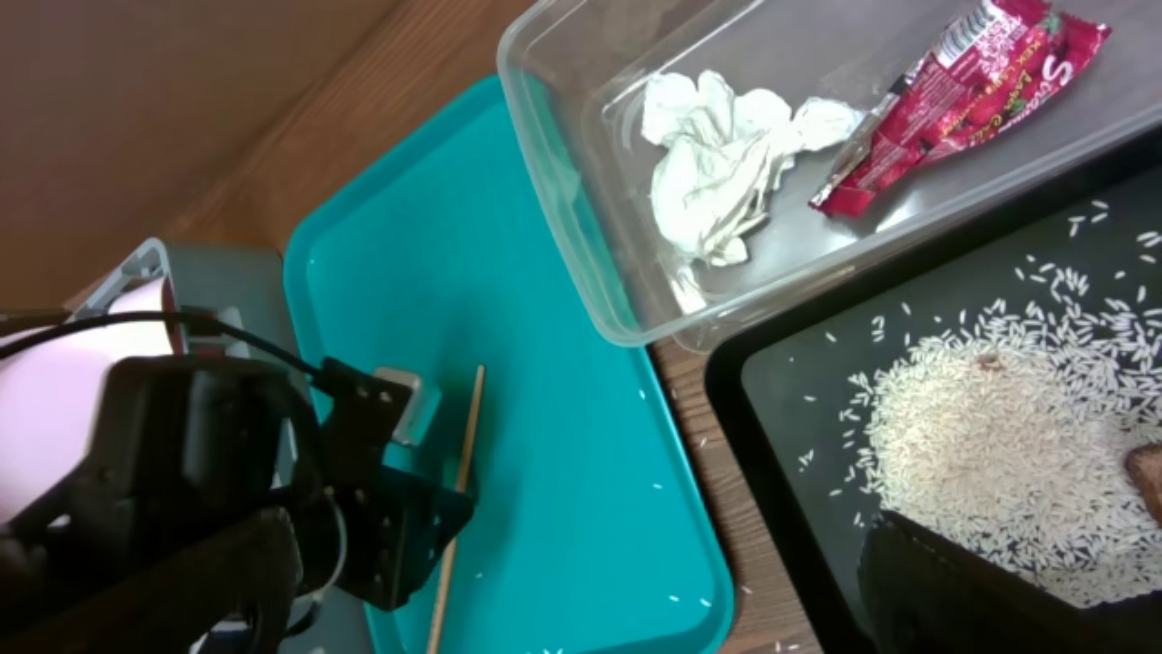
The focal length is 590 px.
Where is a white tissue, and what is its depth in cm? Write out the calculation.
Pixel: (732, 137)
Edge pixels: (715, 263), (757, 90)
Size in the image = √((757 − 715)² + (263 − 90)²) = 178 px
Physical size ≈ 10.2 cm
Distance = focal length × physical size ÷ size in the image = 590 × 10.2 ÷ 178 = 33.8 cm
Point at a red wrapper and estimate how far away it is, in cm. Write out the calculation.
Pixel: (1019, 48)
Edge pixels: (918, 61), (979, 143)
Size in the image = √((979 − 918)² + (143 − 61)²) = 102 px
Physical size ≈ 4.9 cm
Distance = focal length × physical size ÷ size in the image = 590 × 4.9 ÷ 102 = 28.3 cm
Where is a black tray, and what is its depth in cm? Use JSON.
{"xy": [776, 364], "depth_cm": 33.5}
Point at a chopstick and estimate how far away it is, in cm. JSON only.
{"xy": [478, 391], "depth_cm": 43.6}
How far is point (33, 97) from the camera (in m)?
0.459
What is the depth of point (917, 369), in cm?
30.0
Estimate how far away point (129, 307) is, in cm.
45.7
